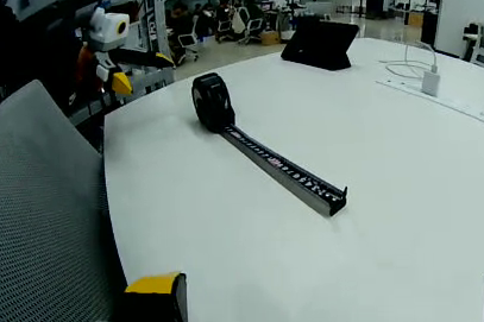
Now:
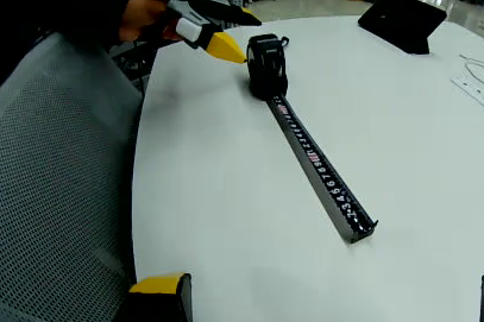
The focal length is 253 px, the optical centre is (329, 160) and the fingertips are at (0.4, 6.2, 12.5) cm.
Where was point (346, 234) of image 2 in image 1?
[322, 209]
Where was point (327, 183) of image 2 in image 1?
[293, 176]
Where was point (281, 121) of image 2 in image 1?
[237, 144]
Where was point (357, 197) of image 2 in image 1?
[322, 179]
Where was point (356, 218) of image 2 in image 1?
[327, 193]
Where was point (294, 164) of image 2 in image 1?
[258, 172]
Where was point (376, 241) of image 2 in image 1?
[350, 208]
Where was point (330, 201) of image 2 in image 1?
[299, 188]
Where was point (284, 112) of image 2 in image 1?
[238, 136]
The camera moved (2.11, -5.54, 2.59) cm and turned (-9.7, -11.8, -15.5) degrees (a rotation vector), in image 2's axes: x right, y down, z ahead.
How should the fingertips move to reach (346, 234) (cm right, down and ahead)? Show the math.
In image 1: (322, 209)
Lens distortion: small
With the camera's turn undone = (322, 209) rotated by (9.7, 11.8, 15.5) degrees = (367, 170)
Parallax in y = 170 − 234 = -64 px
Pixels from centre = 170 − 160 = 10 px
Depth = (focal length × move down − pixels from centre × move ahead) / parallax = (253 × (-5.54) − 10 × 2.59) / (-64) = (-1401.62 − 25.9) / (-64) = -1427.52 / (-64) = 22.3 cm
Right of the camera ≈ 1.6 cm
Down from the camera ≈ 6.7 cm
Offset = (right, down, depth) − fingertips = (1.6, 6.7, 22.3) − (0.4, 6.2, 12.5) = (1.2, 0.5, 9.8) cm
If I closed now, would that point be between the fingertips? no
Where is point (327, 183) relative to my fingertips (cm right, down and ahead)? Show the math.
In image 1: (293, 176)
Lens distortion: small
With the camera's turn undone = (293, 176) rotated by (9.7, 11.8, 15.5) degrees = (348, 130)
Parallax in y = 130 − 183 = -53 px
Pixels from centre = 130 − 160 = -30 px
Depth = (focal length × move down − pixels from centre × move ahead) / parallax = (253 × (-5.54) − (-30) × 2.59) / (-53) = (-1401.62 − (-77.7)) / (-53) = -1323.92 / (-53) = 25.0 cm
Right of the camera = (x − centre x) × depth / focal length = (327 − 329) × 25.0 / 253 = -0.2 cm
Down from the camera = (y − centre y) × depth / focal length = (183 − 160) × 25.0 / 253 = 2.3 cm
Offset = (right, down, depth) − fingertips = (-0.2, 2.3, 25.0) − (0.4, 6.2, 12.5) = (-0.6, -3.9, 12.5) cm
If I closed now, would that point be between the fingertips? no
